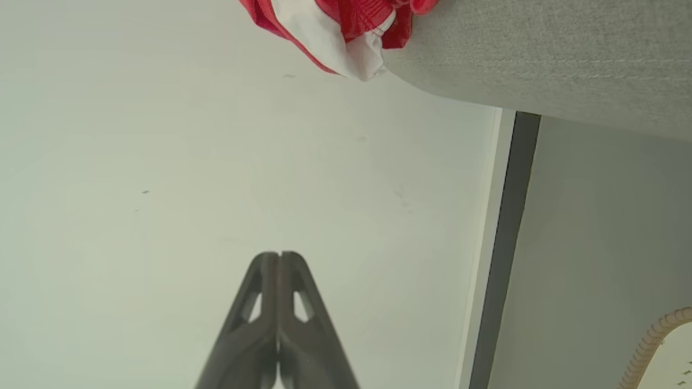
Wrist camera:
I need to know if point x=619, y=337 is closer than 110 centimeters to the camera.
A: No
B: Yes
B
Quick one: depth of point x=297, y=145?
A: 32.7 centimeters
B: 63.9 centimeters
C: 16.7 centimeters
B
What's farther from the viewpoint: point x=616, y=251 or point x=537, y=142?
A: point x=537, y=142
B: point x=616, y=251
A
How far apart, point to point, are point x=619, y=337 and point x=537, y=142?
A: 10.8 centimeters
B: 6.4 centimeters
C: 31.1 centimeters
D: 18.3 centimeters
C
Compute the depth of point x=315, y=141 in camera coordinates.
A: 35.4 centimeters
B: 64.4 centimeters
C: 117.0 centimeters
B
What's the z-distance of point x=652, y=278 from the camera?
A: 31.5 centimeters
B: 154.1 centimeters
C: 90.7 centimeters
D: 53.4 centimeters
D
Compute the depth of point x=529, y=58 in camera coordinates.
A: 12.2 centimeters
B: 23.9 centimeters
C: 3.2 centimeters
D: 6.2 centimeters
B
Measure the straight-line distance from point x=652, y=278 to point x=297, y=145.
A: 47.4 centimeters
B: 32.9 centimeters
C: 15.9 centimeters
D: 22.9 centimeters
A
